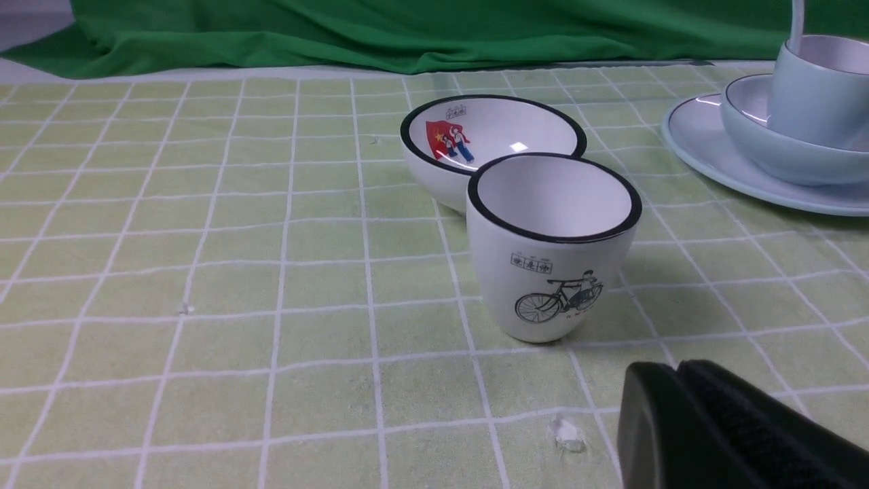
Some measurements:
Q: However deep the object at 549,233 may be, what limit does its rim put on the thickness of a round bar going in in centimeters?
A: 6.9 cm
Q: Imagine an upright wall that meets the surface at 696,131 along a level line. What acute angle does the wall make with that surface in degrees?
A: 73 deg
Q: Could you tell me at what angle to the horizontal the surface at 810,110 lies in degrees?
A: 85 deg
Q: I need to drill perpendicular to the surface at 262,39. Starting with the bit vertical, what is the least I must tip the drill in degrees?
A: 52 deg
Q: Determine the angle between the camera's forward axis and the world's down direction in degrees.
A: 53 deg
